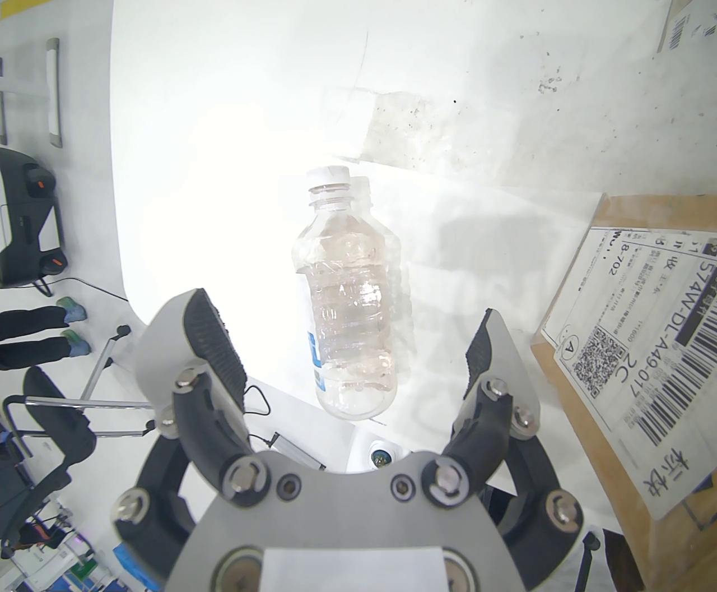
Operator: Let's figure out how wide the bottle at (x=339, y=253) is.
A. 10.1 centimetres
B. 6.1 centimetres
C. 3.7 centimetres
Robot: B
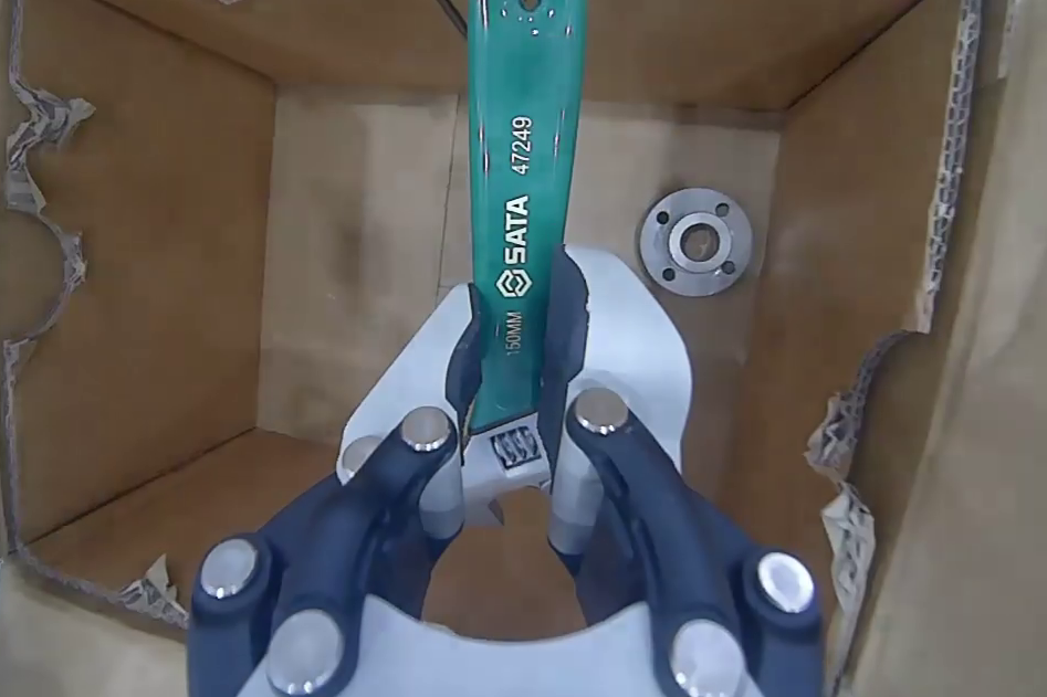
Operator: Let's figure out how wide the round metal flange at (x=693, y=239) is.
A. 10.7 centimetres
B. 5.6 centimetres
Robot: B
